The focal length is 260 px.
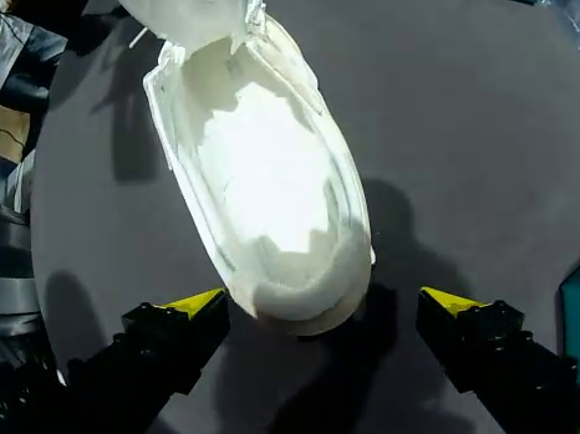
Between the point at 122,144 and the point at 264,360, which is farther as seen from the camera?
the point at 122,144

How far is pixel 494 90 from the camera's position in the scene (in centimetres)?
19.0

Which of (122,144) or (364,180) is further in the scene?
(122,144)

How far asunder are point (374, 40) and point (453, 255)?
220 mm

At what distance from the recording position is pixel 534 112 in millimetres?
179

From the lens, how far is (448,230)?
0.591ft

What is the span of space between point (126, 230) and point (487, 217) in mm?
322

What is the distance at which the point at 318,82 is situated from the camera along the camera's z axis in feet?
0.697

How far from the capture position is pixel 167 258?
0.206 metres

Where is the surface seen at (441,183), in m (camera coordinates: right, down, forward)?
(0.121, -0.026, 0.186)

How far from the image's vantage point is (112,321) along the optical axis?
0.671 ft

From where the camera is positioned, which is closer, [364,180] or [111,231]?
[364,180]

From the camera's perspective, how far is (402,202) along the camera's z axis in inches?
7.43

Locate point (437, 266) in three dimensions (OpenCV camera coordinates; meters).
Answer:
(0.112, 0.040, 0.178)

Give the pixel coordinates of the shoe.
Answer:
(261, 175)

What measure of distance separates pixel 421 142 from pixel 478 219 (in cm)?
8.2

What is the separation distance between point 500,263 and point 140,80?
416mm

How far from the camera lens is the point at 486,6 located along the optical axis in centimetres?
20.7
